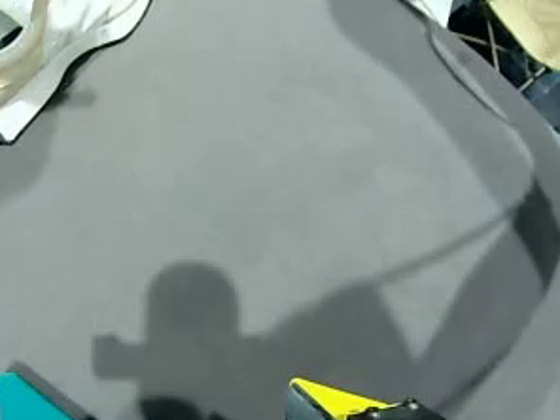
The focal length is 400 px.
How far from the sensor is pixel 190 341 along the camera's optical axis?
289 mm

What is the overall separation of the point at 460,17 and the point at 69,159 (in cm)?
160.8

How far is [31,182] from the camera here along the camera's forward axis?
29.0cm

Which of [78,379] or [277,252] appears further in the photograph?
[277,252]

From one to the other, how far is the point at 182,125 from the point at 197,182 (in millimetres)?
56

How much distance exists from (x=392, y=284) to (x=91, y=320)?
0.26 metres

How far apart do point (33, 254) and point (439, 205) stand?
0.38 m

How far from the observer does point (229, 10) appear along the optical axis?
400mm

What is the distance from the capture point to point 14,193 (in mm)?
283

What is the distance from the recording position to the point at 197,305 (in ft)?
0.98

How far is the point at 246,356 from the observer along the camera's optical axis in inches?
11.70

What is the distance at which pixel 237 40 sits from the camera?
38.7 centimetres

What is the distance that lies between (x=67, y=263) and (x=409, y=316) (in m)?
0.30

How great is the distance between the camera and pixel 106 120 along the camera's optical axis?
0.33 m

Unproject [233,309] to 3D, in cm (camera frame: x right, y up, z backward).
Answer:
(-3.5, -7.7, -30.5)

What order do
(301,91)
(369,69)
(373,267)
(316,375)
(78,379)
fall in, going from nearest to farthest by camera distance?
1. (78,379)
2. (316,375)
3. (373,267)
4. (301,91)
5. (369,69)

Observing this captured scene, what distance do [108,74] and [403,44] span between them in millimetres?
344

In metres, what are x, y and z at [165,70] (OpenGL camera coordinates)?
(-0.102, 0.134, -0.355)

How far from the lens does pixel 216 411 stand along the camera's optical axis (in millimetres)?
278

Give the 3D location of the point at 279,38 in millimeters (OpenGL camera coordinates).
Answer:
(8, 181, -401)

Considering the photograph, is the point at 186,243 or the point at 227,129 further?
the point at 227,129

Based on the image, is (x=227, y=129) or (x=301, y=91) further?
(x=301, y=91)

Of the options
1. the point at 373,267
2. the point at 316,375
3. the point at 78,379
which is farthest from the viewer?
the point at 373,267
